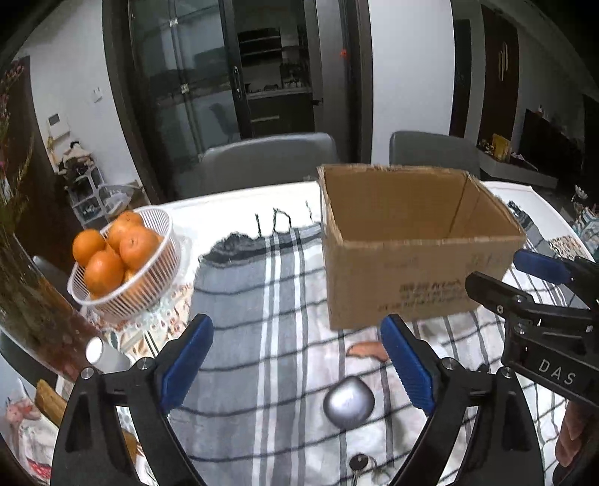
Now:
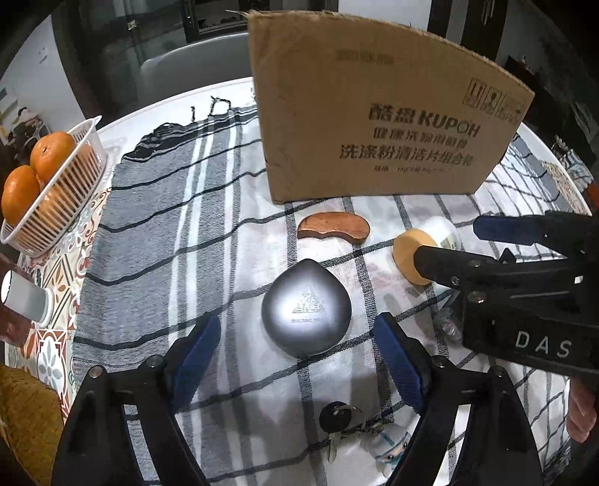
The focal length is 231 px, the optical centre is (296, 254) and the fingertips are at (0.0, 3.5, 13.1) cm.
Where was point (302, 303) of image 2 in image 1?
[346, 399]
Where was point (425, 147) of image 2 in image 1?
[435, 297]
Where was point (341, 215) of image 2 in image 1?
[374, 344]
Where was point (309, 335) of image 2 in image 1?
[349, 416]
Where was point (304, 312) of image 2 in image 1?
[347, 404]
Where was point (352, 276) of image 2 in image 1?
[378, 382]
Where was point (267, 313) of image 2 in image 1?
[327, 405]
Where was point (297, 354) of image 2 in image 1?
[340, 427]
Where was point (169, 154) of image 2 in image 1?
[244, 268]
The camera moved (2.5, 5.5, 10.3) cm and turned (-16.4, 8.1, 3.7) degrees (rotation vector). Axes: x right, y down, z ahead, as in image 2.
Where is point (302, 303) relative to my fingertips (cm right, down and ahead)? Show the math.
Match in image 1: (346, 399)
Lens distortion: too large to triangulate
Depth ≈ 12.9 cm
Right of the camera = (x - centre x) · depth / focal length = (302 - 296) · 12.9 / 231 = 0.3 cm
Down from the camera = (y - centre y) · depth / focal length = (303 - 254) · 12.9 / 231 = 2.7 cm
Offset = (right, down, depth) - fingertips = (0.3, 2.7, 12.9) - (0.0, 3.5, 13.1) = (0.3, -0.8, -0.2) cm
If I closed now, would that point be between the fingertips? yes
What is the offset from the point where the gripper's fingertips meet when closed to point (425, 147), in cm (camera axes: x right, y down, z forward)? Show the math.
Match in image 1: (435, 297)
Lens distortion: too large to triangulate
Depth ≈ 14.3 cm
Right of the camera ≈ 9.9 cm
Down from the camera ≈ -8.2 cm
Offset = (right, down, depth) - fingertips = (9.9, -8.2, 14.3) - (0.0, 3.5, 13.1) = (9.9, -11.7, 1.2) cm
If I closed now, would that point be between the fingertips? no
